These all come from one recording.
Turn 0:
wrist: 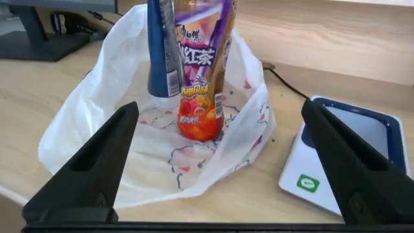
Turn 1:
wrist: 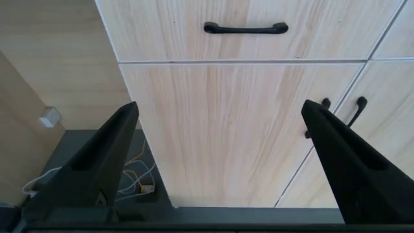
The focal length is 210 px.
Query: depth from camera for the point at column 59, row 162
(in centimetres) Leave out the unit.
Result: 118.4
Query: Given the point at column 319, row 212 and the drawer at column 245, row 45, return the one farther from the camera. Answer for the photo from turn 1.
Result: point at column 319, row 212
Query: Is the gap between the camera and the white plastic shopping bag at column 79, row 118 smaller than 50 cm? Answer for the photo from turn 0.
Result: yes
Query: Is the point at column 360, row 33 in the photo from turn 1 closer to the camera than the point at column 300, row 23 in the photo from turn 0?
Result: yes
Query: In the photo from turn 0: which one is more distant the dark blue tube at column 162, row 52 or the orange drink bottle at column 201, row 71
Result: dark blue tube
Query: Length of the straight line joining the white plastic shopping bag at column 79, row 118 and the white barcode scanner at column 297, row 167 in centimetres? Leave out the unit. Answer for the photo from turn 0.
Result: 25.5
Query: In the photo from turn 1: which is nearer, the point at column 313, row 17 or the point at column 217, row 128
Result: point at column 313, row 17
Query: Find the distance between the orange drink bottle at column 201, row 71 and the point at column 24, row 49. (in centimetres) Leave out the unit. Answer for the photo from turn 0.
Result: 55.8
